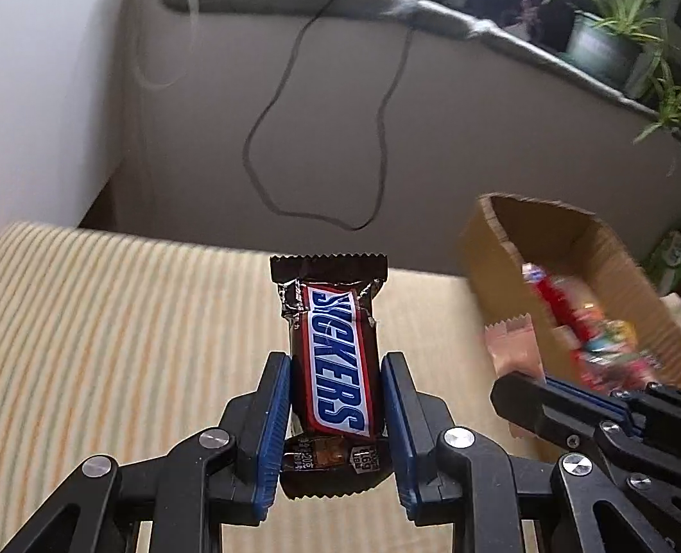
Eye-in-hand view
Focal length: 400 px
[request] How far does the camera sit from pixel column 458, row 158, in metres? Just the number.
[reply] 0.59
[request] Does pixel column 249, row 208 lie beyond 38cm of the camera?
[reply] Yes.
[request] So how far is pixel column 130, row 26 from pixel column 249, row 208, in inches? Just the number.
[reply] 13
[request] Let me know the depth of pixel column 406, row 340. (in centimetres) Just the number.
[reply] 27
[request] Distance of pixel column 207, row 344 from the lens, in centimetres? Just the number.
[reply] 22
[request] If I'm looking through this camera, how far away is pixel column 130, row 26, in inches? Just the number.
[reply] 16
